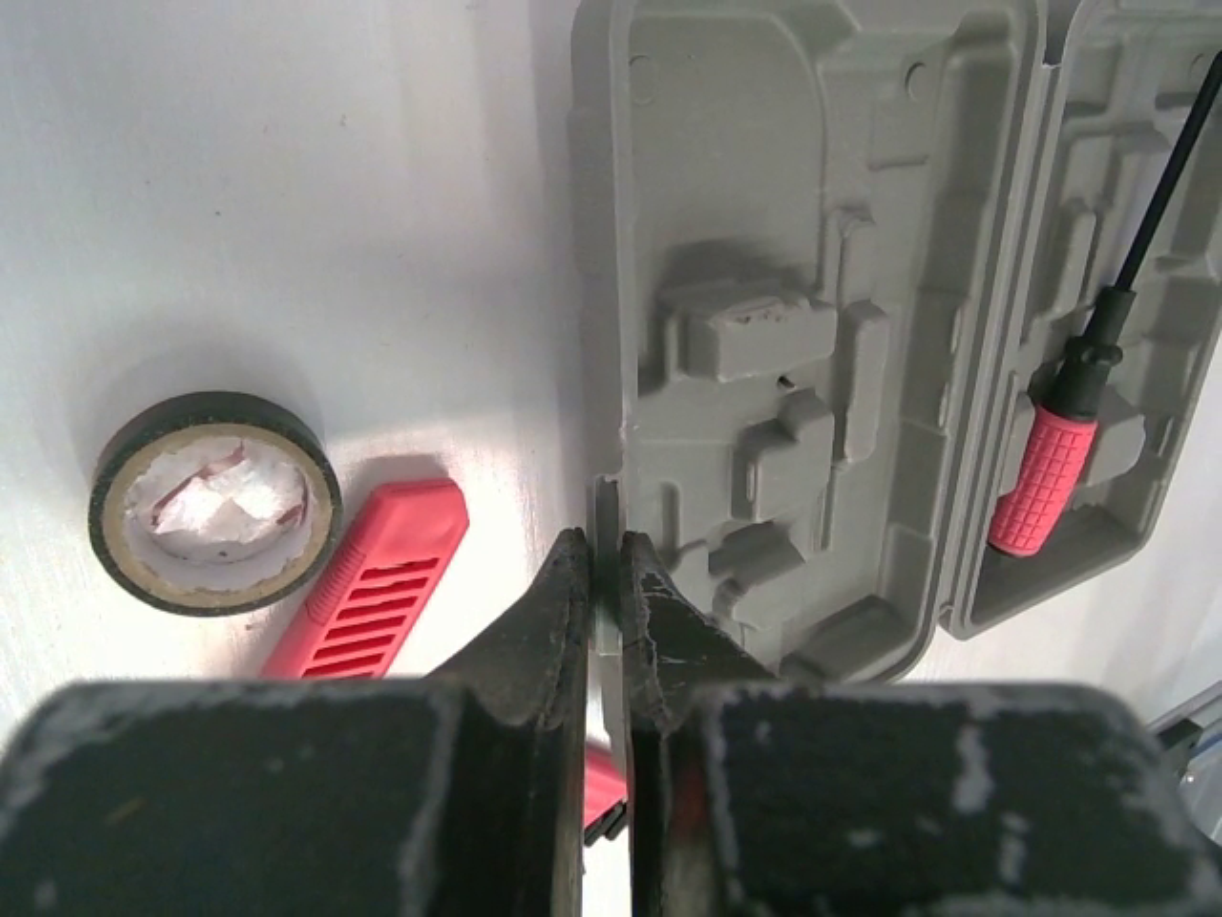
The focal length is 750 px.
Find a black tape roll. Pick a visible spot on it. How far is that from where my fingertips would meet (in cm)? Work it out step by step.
Where the fingertips would meet: pixel (605, 552), depth ~ 14.9 cm
Black tape roll: pixel (214, 505), depth ~ 14.2 cm
Forward = object depth - fingertip depth = 14.2 - 14.9 = -0.7 cm
Right of the fingertips ~ -7.5 cm
Down from the fingertips ~ -1.0 cm
Distance = sqrt(forward**2 + right**2 + down**2) = sqrt((-0.7)**2 + (-7.5)**2 + (-1.0)**2) = 7.6 cm
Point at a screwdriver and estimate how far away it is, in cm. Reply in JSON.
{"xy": [1028, 511], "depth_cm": 25.1}
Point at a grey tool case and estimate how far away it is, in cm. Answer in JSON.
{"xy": [854, 211], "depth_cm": 18.2}
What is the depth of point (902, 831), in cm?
3.0
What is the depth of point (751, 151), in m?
0.16
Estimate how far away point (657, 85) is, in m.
0.15
